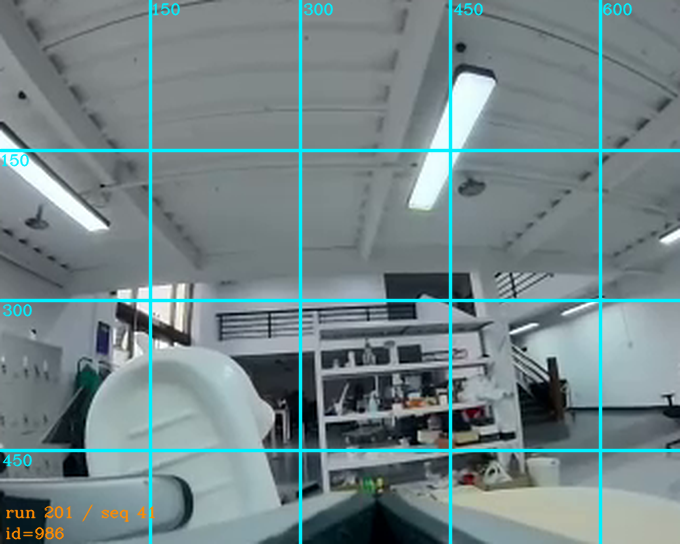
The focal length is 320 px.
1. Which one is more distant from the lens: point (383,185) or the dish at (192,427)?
Point (383,185)
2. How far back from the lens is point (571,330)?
5.10m
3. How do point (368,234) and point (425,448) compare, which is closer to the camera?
Point (425,448)
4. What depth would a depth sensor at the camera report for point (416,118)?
2.03m
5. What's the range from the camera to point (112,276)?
3.55m
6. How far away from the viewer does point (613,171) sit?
2.09m
